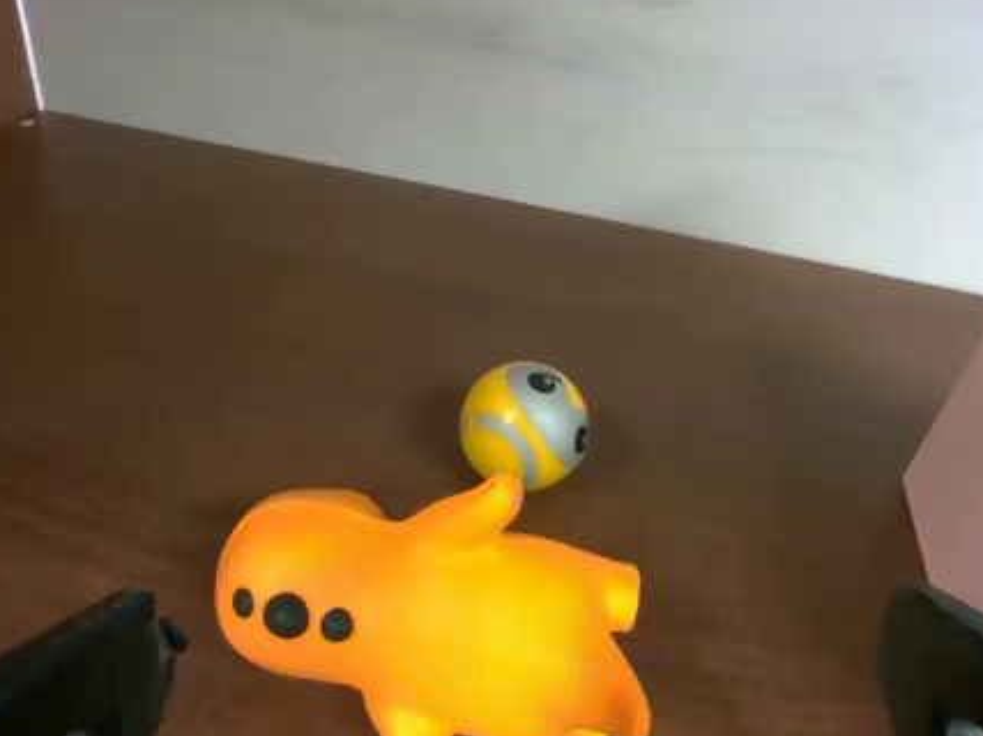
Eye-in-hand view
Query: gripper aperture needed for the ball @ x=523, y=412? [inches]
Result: About 2.1 in.
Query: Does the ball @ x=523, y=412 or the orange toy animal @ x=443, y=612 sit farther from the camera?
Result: The ball.
